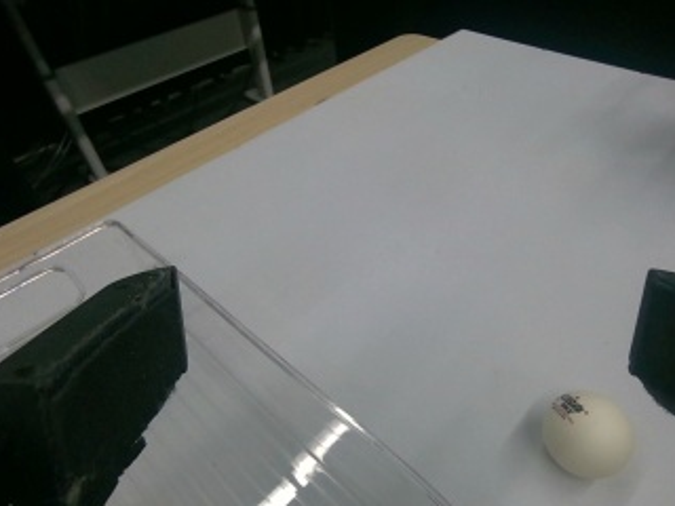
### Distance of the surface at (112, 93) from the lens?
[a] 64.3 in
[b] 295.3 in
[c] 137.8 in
a

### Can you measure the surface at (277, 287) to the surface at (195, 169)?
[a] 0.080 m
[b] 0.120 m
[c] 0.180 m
c

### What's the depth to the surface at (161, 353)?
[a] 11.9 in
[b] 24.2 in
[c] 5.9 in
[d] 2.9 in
d

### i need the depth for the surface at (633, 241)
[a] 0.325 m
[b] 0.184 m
a

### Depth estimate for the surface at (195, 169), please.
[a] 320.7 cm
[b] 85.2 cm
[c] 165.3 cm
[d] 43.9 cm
d

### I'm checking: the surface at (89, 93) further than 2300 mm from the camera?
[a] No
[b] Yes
a

